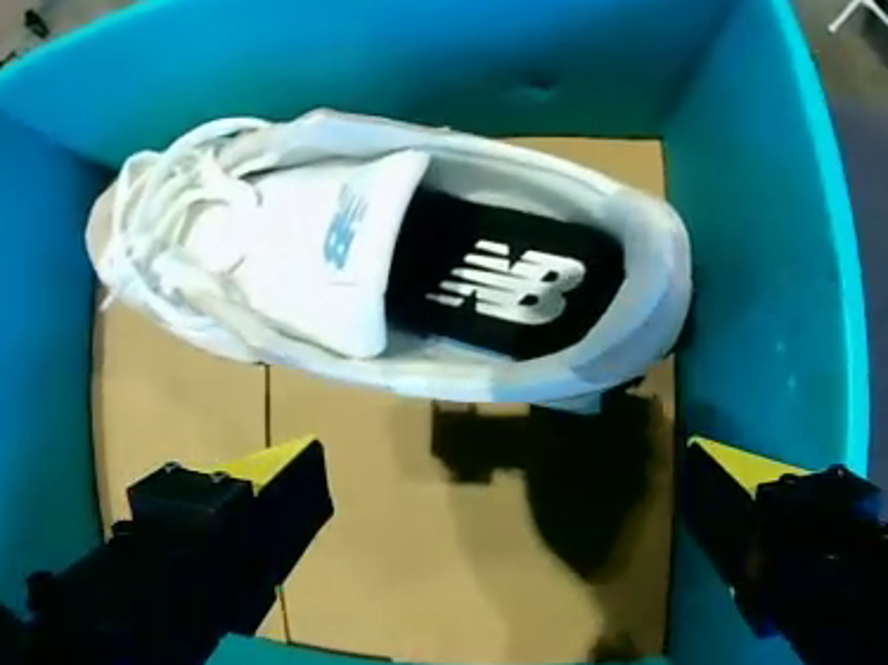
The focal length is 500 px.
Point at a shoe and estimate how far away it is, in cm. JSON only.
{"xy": [413, 261], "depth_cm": 20.4}
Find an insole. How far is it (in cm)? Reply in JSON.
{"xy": [503, 280], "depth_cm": 19.9}
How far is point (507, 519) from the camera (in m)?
0.22
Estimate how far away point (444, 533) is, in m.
0.22
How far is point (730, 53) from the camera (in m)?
0.16
